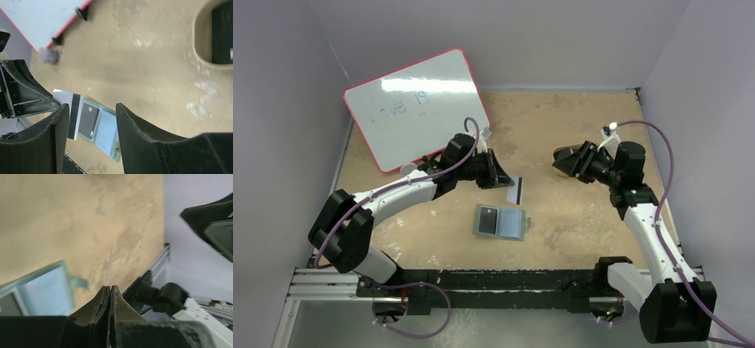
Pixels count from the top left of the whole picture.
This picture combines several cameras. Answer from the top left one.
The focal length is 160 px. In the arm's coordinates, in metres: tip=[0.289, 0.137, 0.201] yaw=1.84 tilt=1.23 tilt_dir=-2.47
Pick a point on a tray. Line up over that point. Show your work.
Tray: at (197, 54)
Spot straight below the gripper: (173, 108)
Error right in the image: about 0.055 m
Error up in the image: about 0.072 m
Image right, in the arm's axes = (cos(yaw), sin(yaw)) = (cos(1.84), sin(1.84)) = (-0.266, 0.964)
Image up, in the arm's axes = (-sin(yaw), cos(yaw)) = (-0.964, -0.266)
Move = error right * image right + error up * image up = 0.055 * (-0.266, 0.964) + 0.072 * (-0.964, -0.266) = (-0.084, 0.034) m
Goal = tip + move = (0.289, 0.137) + (-0.084, 0.034) = (0.205, 0.171) m
Distance to move = sqrt((-0.084)^2 + 0.034^2) = 0.091 m
Lined up already (within 0.02 m)? 0.091 >= 0.02, so no
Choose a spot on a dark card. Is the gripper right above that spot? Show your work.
Dark card: at (227, 32)
Spot straight below the gripper: (173, 108)
Error right in the image: about 0.088 m
Error up in the image: about 0.099 m
Image right, in the arm's axes = (cos(yaw), sin(yaw)) = (cos(1.84), sin(1.84)) = (-0.266, 0.964)
Image up, in the arm's axes = (-sin(yaw), cos(yaw)) = (-0.964, -0.266)
Move = error right * image right + error up * image up = 0.088 * (-0.266, 0.964) + 0.099 * (-0.964, -0.266) = (-0.119, 0.058) m
Goal = tip + move = (0.289, 0.137) + (-0.119, 0.058) = (0.170, 0.195) m
Distance to move = sqrt((-0.119)^2 + 0.058^2) = 0.132 m
Lined up (within 0.02 m)? 0.132 >= 0.02, so no
